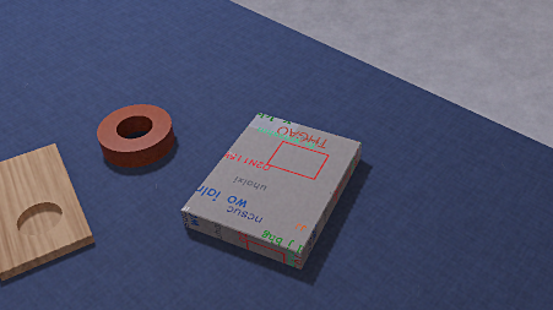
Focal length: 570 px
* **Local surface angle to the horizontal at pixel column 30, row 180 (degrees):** 0
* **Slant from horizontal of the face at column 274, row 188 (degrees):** 0
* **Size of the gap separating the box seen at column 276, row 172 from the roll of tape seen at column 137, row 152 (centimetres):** 6
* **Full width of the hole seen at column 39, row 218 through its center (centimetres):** 3
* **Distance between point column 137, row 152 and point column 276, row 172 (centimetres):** 12
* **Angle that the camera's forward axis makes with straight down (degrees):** 46
